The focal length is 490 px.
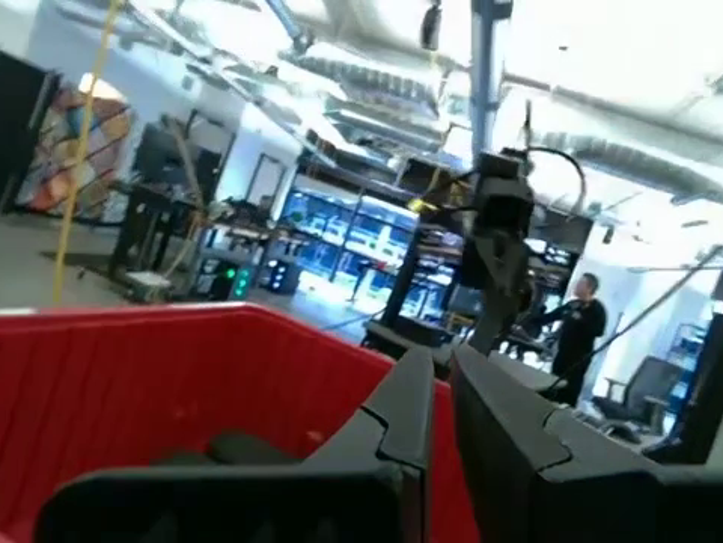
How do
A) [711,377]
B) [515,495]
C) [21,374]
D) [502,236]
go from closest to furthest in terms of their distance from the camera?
[515,495] → [21,374] → [502,236] → [711,377]

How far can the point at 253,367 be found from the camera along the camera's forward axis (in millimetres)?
730

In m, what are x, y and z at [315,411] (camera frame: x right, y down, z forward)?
(-0.065, 0.200, 0.704)

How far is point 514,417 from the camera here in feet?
0.228

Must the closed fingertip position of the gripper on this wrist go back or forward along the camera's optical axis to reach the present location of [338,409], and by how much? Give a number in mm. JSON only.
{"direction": "forward", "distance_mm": 589}

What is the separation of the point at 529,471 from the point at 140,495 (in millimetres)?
44

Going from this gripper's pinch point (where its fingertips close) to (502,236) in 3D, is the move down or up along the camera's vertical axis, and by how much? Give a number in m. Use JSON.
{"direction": "up", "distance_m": 0.060}

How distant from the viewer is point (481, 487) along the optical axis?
80 mm

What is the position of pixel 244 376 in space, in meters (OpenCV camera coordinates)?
(-0.171, 0.155, 0.731)

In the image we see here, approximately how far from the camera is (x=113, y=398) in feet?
1.686

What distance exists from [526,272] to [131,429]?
1.550ft

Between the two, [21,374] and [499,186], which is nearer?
[21,374]

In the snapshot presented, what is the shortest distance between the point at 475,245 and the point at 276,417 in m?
0.390

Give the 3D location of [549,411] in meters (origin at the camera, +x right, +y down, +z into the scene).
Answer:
(0.028, 0.021, 0.071)

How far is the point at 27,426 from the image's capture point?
0.423 m

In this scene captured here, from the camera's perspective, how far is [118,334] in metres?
0.494

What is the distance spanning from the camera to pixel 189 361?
2.056ft

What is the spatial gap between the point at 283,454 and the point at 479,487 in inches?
25.69

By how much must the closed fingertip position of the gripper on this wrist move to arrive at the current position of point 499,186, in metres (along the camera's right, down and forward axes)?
(0.143, -0.119, 0.451)

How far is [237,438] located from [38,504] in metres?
0.247

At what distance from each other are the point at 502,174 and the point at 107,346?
1.521 ft

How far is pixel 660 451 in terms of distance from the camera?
2.312ft

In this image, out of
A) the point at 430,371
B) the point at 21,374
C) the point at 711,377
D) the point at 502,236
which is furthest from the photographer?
the point at 711,377

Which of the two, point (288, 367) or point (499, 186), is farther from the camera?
point (288, 367)

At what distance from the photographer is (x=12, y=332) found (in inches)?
15.10

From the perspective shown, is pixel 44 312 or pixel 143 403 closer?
pixel 44 312

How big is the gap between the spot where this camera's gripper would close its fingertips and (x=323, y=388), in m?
0.619
